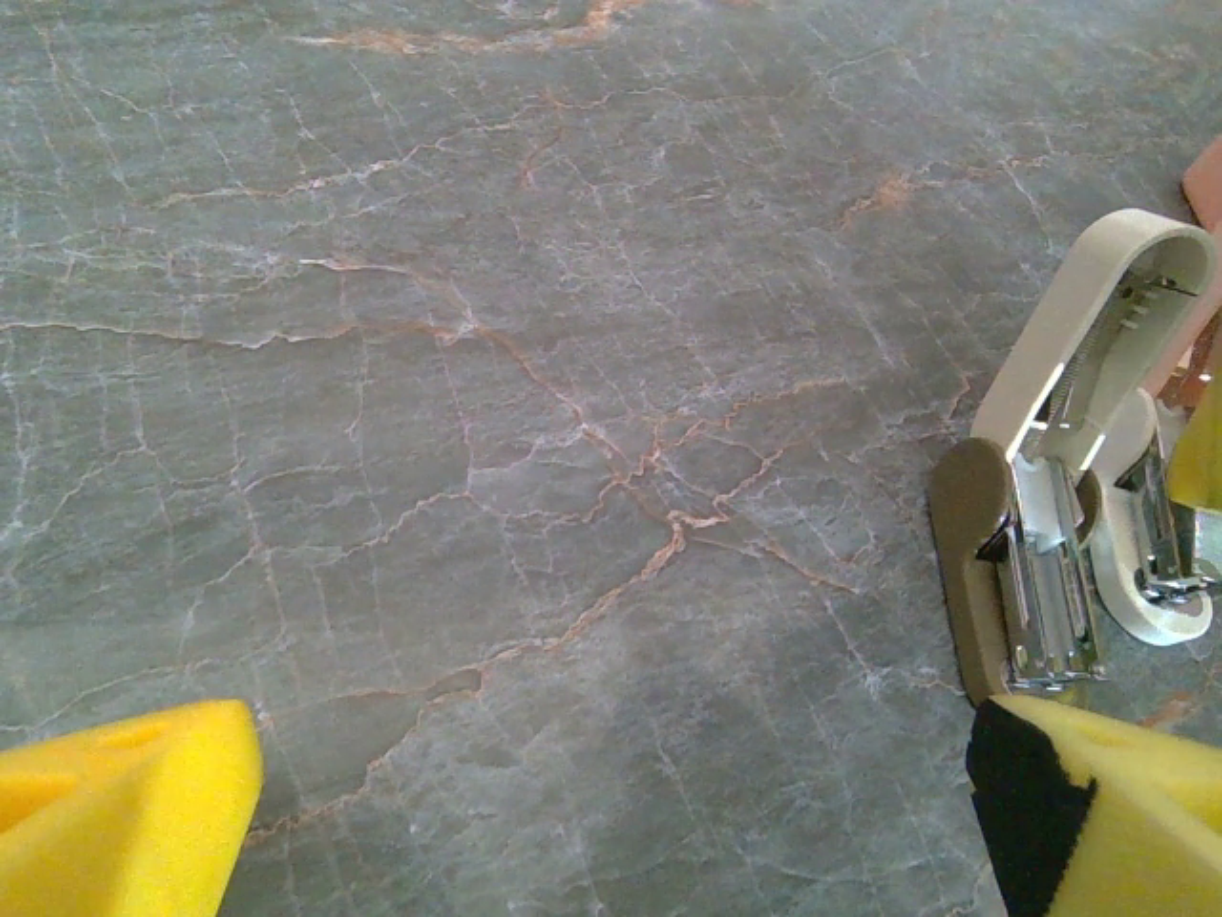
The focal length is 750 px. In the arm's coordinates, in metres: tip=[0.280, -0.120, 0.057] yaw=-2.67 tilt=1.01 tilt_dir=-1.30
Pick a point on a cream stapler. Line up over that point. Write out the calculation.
Cream stapler: pixel (1054, 520)
Spot straight below the gripper: (531, 785)
Gap right in the picture ≈ 0.113 m
Gap up in the picture ≈ 0.056 m
Picture right, in the arm's axes = (cos(yaw), sin(yaw)) = (cos(-2.67), sin(-2.67)) = (-0.891, -0.454)
Picture up, in the arm's axes = (-sin(yaw), cos(yaw)) = (0.454, -0.891)
Move = gap right * picture right + gap up * picture up = 0.113 * (-0.891, -0.454) + 0.056 * (0.454, -0.891) = (-0.075, -0.101) m
New position = tip + move = (0.280, -0.120) + (-0.075, -0.101) = (0.205, -0.221) m
Length of the move = sqrt((-0.075)^2 + (-0.101)^2) = 0.126 m
Lined up before the move (within 0.02 m)? 0.126 >= 0.02, so no
